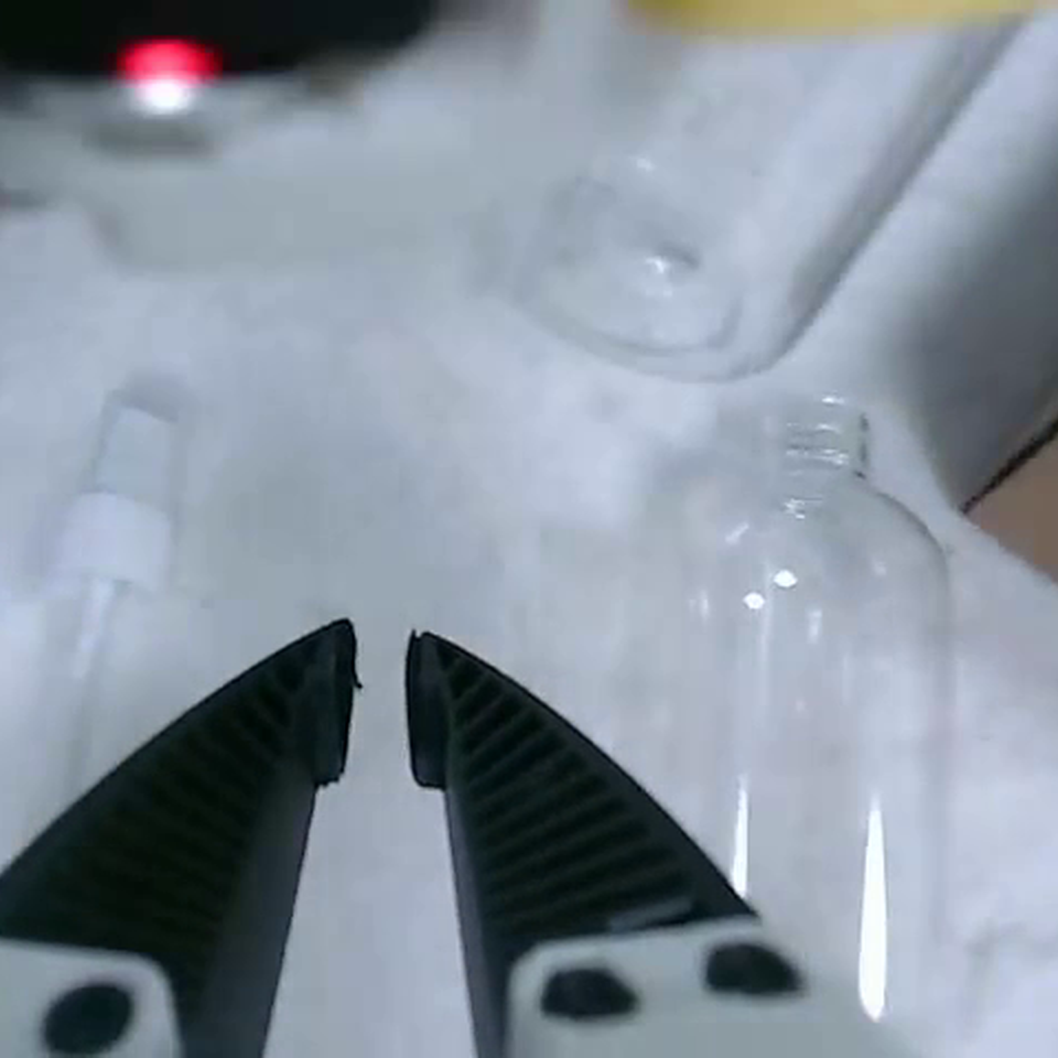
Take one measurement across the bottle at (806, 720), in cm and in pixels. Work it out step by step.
Real size ≈ 5.6 cm
Endpoints: (651, 723), (948, 719)
Size in the image = √((948 - 651)² + (723 - 719)²) = 297 px
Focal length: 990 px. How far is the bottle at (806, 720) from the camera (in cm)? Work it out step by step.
Depth = focal length · real size / size in the image = 990 · 5.6 / 297 = 18.7 cm
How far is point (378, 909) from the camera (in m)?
0.182
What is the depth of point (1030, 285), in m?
0.227
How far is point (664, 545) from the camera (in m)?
0.208
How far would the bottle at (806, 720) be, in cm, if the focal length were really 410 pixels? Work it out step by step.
Depth = focal length · real size / size in the image = 410 · 5.6 / 297 = 7.7 cm
